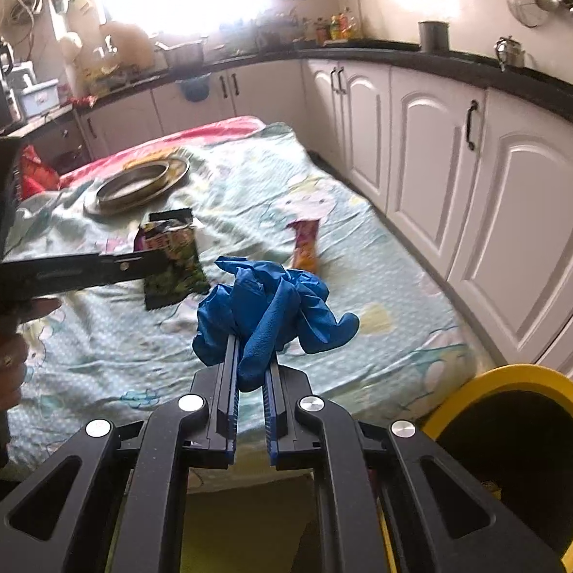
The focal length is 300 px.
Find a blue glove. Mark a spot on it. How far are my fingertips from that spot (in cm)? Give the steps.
Where the fingertips would meet: pixel (252, 354), depth ≈ 12.9 cm
Blue glove: pixel (270, 306), depth ≈ 11.5 cm
Ahead = object depth - fingertip depth = 11.5 - 12.9 = -1.4 cm
Right of the fingertips ≈ 0.7 cm
Down from the fingertips ≈ -2.3 cm
Total distance = sqrt(ahead^2 + right^2 + down^2) = sqrt((-1.4)^2 + 0.7^2 + (-2.3)^2) = 2.8 cm
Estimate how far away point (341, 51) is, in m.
0.906
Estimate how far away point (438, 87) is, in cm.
55.2
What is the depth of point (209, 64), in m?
1.308
